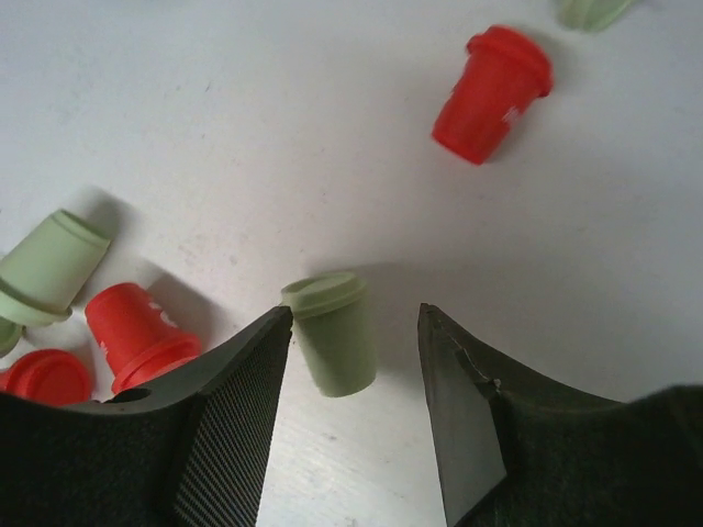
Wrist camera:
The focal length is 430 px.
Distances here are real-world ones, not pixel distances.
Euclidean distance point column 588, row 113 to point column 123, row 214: 202 mm
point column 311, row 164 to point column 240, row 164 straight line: 31 mm
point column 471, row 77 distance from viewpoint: 156 mm
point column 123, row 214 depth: 188 mm
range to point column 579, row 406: 62 mm
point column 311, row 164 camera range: 181 mm
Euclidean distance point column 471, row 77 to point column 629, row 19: 80 mm
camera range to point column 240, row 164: 184 mm
